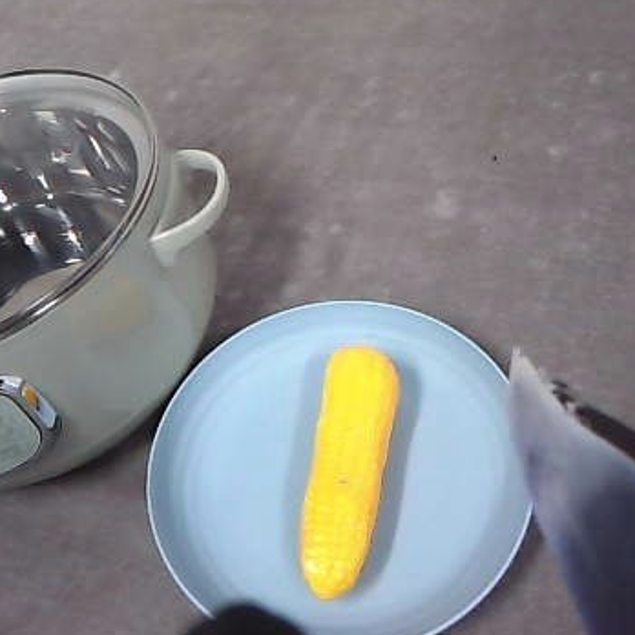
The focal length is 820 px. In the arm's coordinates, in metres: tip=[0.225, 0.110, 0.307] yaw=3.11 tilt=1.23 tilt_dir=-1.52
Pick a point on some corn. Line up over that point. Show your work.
Corn: at (349, 466)
Going straight down, the gripper lands: below the image
Offset right in the image: about 0.005 m
Offset up in the image: about 0.143 m
Image right, in the arm's axes = (cos(yaw), sin(yaw)) = (cos(3.11), sin(3.11)) = (-1.000, 0.032)
Image up, in the arm's axes = (-sin(yaw), cos(yaw)) = (-0.032, -1.000)
Move = offset right * image right + offset up * image up = 0.005 * (-1.000, 0.032) + 0.143 * (-0.032, -1.000) = (-0.010, -0.143) m
Goal = tip + move = (0.225, 0.110) + (-0.010, -0.143) = (0.215, -0.033) m
Length of the move = sqrt((-0.010)^2 + (-0.143)^2) = 0.143 m
Lined up to begin with (within 0.02 m)? 0.143 >= 0.02, so no
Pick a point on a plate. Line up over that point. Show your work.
Plate: at (218, 477)
Going straight down, the gripper lands: below the image
Offset right in the image: about -0.068 m
Offset up in the image: about 0.166 m
Image right, in the arm's axes = (cos(yaw), sin(yaw)) = (cos(3.11), sin(3.11)) = (-1.000, 0.032)
Image up, in the arm's axes = (-sin(yaw), cos(yaw)) = (-0.032, -1.000)
Move = offset right * image right + offset up * image up = -0.068 * (-1.000, 0.032) + 0.166 * (-0.032, -1.000) = (0.063, -0.168) m
Goal = tip + move = (0.225, 0.110) + (0.063, -0.168) = (0.288, -0.058) m
Length of the move = sqrt(0.063^2 + (-0.168)^2) = 0.179 m
Lined up to begin with (within 0.02 m)? 0.179 >= 0.02, so no
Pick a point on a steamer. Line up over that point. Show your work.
Steamer: at (128, 294)
Going straight down, the gripper lands: below the image
Offset right in the image: about -0.093 m
Offset up in the image: about 0.211 m
Image right, in the arm's axes = (cos(yaw), sin(yaw)) = (cos(3.11), sin(3.11)) = (-1.000, 0.032)
Image up, in the arm's axes = (-sin(yaw), cos(yaw)) = (-0.032, -1.000)
Move = offset right * image right + offset up * image up = -0.093 * (-1.000, 0.032) + 0.211 * (-0.032, -1.000) = (0.086, -0.214) m
Goal = tip + move = (0.225, 0.110) + (0.086, -0.214) = (0.311, -0.104) m
Length of the move = sqrt(0.086^2 + (-0.214)^2) = 0.231 m
Lined up to begin with (within 0.02 m)? 0.231 >= 0.02, so no
